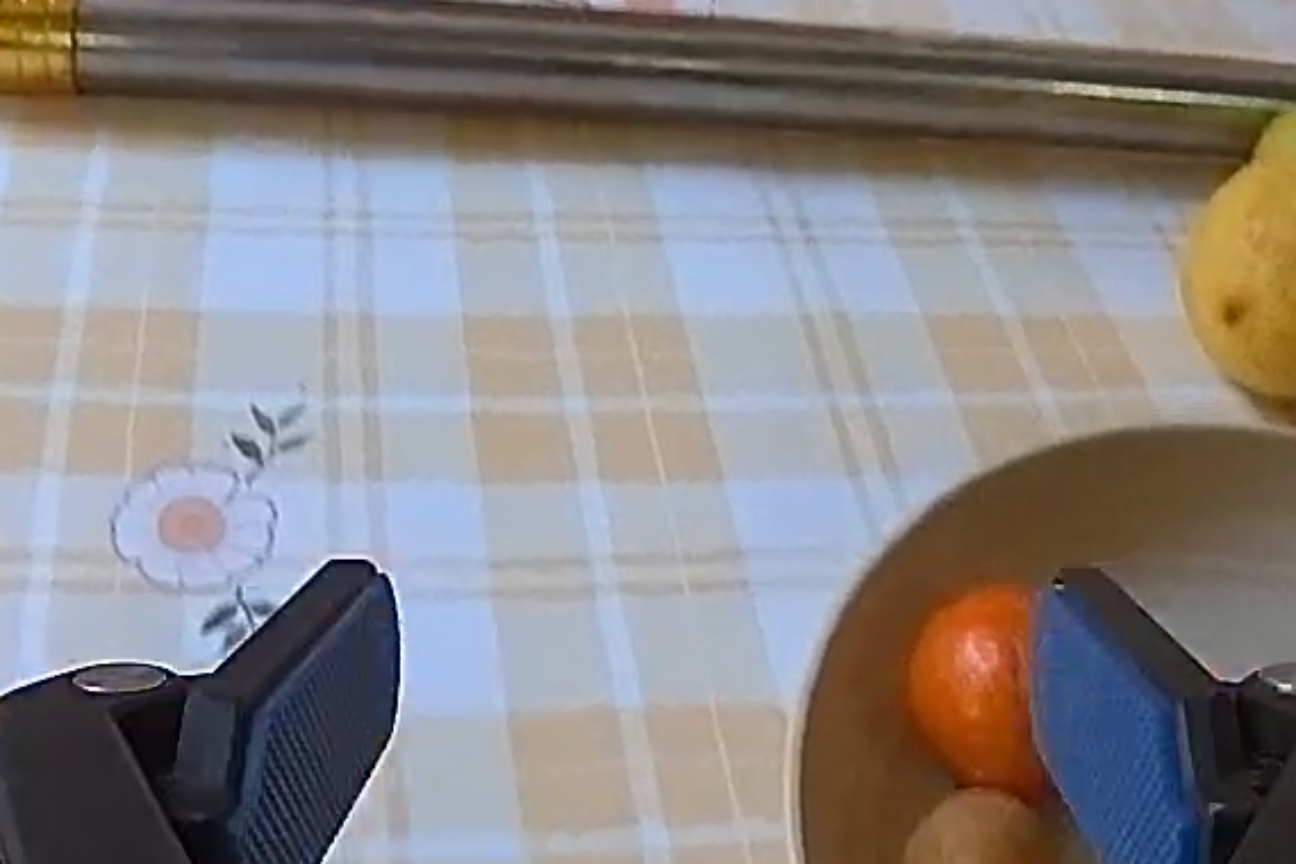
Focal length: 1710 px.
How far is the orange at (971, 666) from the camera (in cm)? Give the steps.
Actual size: about 3.2 cm
Edges: (965, 592), (981, 785)
Size in the image = sqrt((981 - 965)^2 + (785 - 592)^2) = 194 px
Distance = focal length * actual size / size in the image = 1710 * 3.2 / 194 = 28.2 cm
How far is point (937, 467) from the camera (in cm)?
35.2
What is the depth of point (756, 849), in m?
0.270
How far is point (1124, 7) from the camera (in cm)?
53.1
